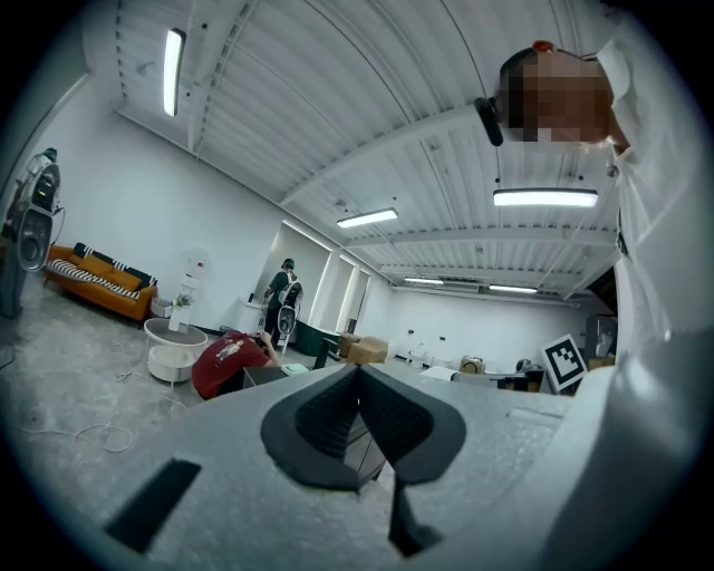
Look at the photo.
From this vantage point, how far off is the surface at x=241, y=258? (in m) 2.74m
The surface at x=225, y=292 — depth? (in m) 2.57m
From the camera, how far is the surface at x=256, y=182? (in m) 2.59m
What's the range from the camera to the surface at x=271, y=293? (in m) 2.66m
